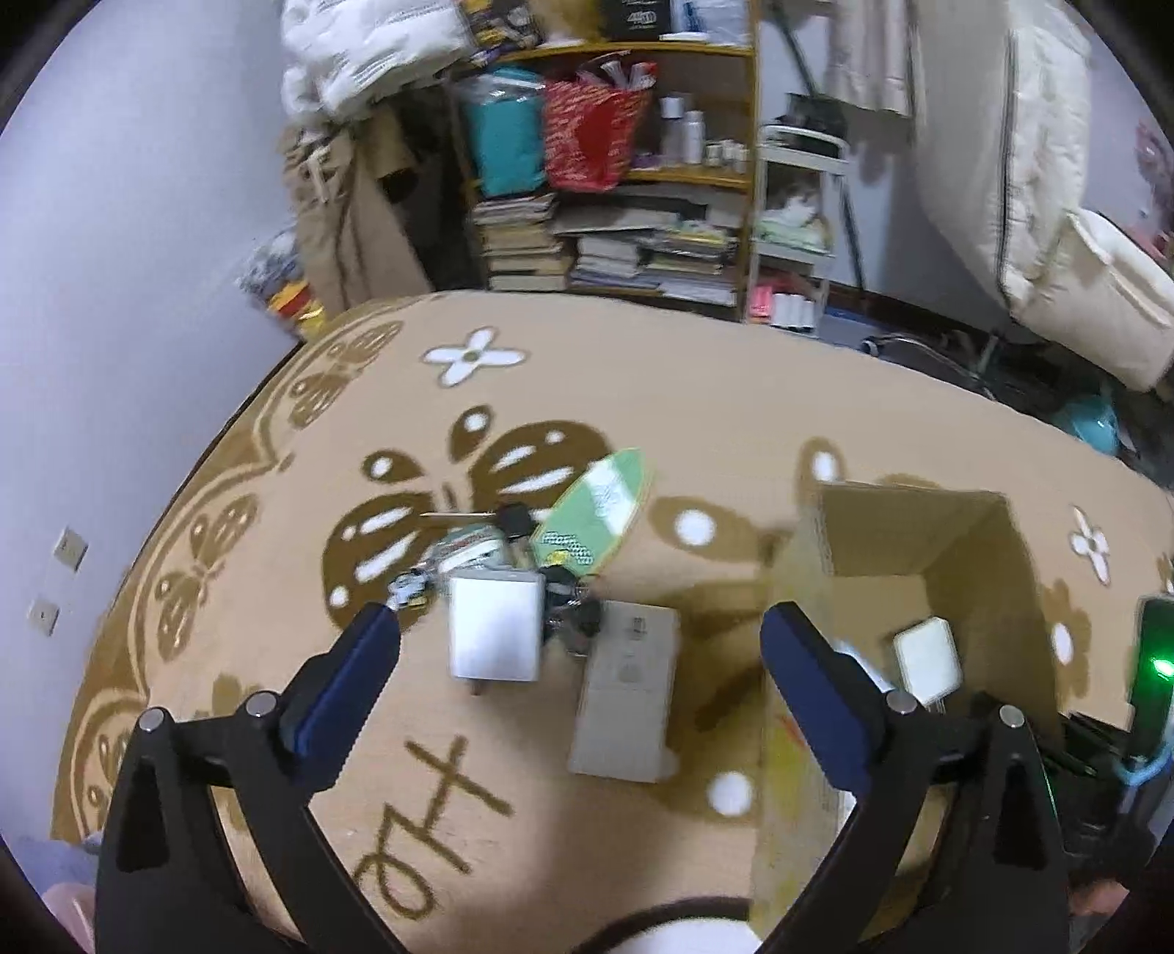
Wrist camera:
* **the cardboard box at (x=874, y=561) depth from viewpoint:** 0.25 meters.
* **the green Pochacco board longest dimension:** 0.10 meters.
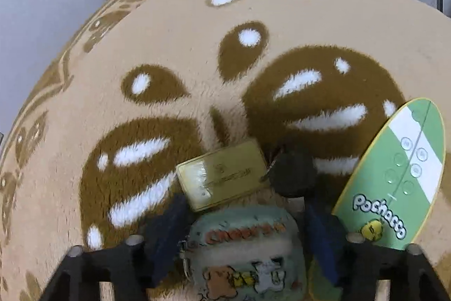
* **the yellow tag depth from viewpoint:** 0.11 meters.
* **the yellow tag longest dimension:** 0.05 meters.
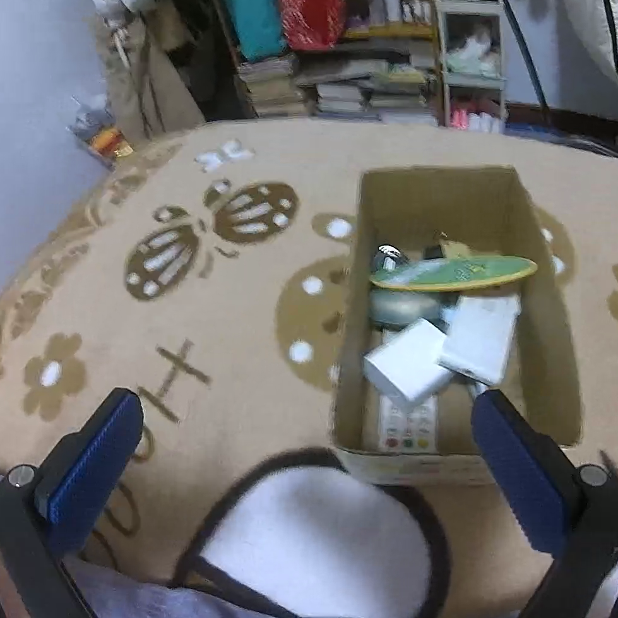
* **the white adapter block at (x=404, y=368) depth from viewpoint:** 0.28 meters.
